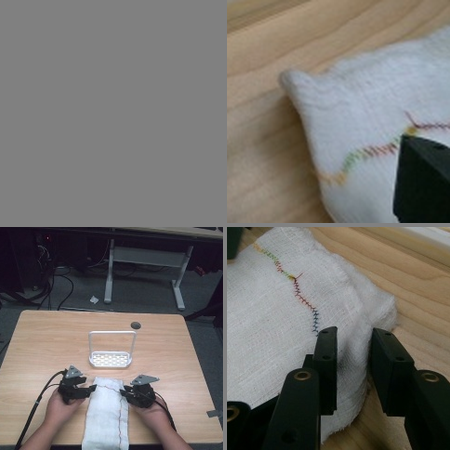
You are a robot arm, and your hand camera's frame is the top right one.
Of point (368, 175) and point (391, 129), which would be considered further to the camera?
point (391, 129)

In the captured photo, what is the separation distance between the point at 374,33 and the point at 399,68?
0.04 metres

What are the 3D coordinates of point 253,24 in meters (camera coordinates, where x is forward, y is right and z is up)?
(0.165, -0.037, 0.037)

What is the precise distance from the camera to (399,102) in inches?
5.81

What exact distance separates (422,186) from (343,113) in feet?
0.16

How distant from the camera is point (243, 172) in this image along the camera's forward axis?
0.12 meters

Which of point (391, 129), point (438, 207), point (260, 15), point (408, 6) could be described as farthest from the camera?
point (408, 6)

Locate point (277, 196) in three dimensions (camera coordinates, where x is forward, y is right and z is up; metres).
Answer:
(0.122, -0.019, -0.027)

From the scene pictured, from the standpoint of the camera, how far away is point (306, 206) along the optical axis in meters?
0.12

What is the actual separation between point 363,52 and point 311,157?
0.07 m

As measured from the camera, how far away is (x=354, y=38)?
18.2cm

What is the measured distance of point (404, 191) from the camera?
0.308ft

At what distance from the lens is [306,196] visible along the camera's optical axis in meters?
0.12

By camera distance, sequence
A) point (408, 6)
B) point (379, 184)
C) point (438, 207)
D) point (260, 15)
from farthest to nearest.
point (408, 6), point (260, 15), point (379, 184), point (438, 207)

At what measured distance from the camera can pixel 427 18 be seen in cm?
21.0

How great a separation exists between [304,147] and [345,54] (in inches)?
2.19

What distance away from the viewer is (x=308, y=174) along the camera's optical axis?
0.425ft

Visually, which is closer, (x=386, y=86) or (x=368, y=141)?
(x=368, y=141)

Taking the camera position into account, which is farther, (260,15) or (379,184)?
(260,15)

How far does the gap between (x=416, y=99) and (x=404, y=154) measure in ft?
0.20

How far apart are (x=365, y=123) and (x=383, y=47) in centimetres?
5.9

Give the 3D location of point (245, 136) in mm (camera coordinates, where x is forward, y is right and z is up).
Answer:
(131, -32, -9)

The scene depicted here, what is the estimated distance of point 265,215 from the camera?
11.6 centimetres
